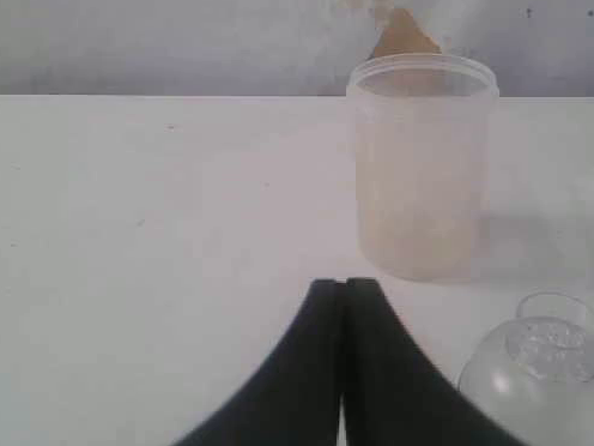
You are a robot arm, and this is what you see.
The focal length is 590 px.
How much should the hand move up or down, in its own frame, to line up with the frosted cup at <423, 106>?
The gripper should go 0.9 inches down.
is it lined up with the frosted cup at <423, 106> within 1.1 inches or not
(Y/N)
N
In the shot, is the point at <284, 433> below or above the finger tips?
In the shot, the point at <284, 433> is below the finger tips.
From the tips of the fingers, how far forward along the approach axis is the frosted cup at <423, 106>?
Still 9.2 inches.
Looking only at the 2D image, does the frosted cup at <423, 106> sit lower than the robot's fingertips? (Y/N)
N.
